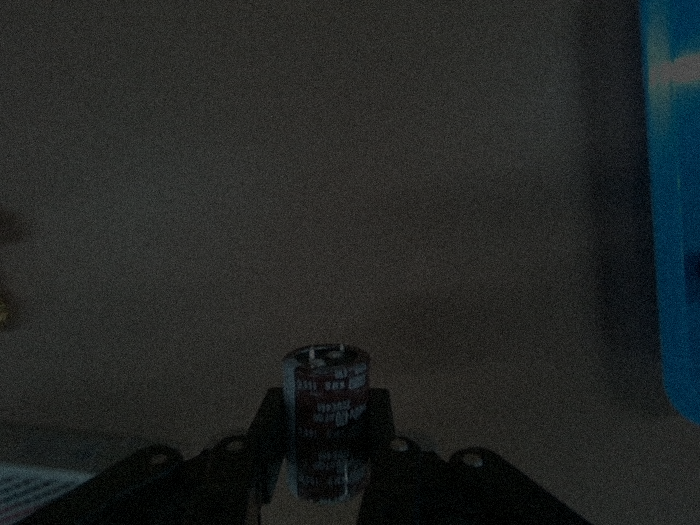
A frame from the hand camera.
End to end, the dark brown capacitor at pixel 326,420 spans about 5.1 centimeters.
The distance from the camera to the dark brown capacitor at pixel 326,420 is 13.2 centimeters.
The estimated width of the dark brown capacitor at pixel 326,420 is 2.7 centimeters.
